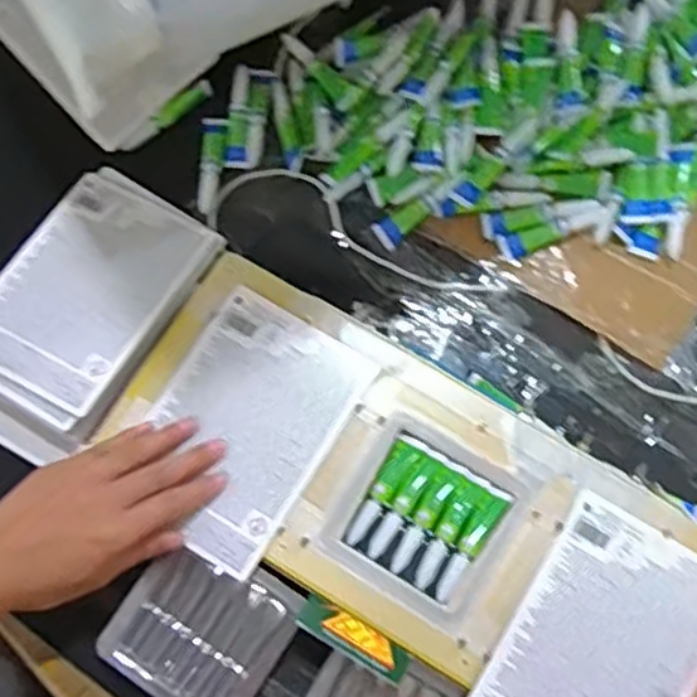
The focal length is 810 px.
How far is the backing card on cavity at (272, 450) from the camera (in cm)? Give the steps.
Opposite edges: (323, 332), (186, 548)
Real span ≈ 17.0 cm
Span in the image = √((323 − 186)² + (548 − 332)²) = 256 px
Depth = focal length × real span ÷ span in the image = 810 × 17.0 ÷ 256 = 53.8 cm
